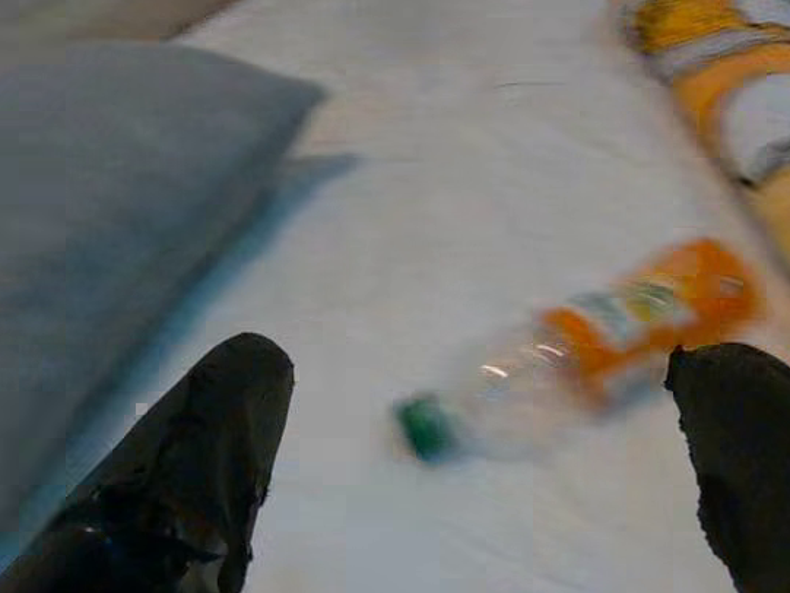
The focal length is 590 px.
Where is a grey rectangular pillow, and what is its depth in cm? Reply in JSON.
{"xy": [123, 157], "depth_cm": 35.1}
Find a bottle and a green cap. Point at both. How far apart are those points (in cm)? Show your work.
Bottle: pixel (596, 349), depth: about 26.6 cm
Green cap: pixel (421, 416), depth: about 27.9 cm
Offset across the image: about 8.5 cm
Depth offset = 27.9 - 26.6 = 1.3 cm
Total distance = sqrt(offset across the image^2 + depth offset^2) = sqrt(8.5^2 + 1.3^2) = 8.6 cm
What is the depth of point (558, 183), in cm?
44.4
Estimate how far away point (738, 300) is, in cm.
27.4
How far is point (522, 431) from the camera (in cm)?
29.4
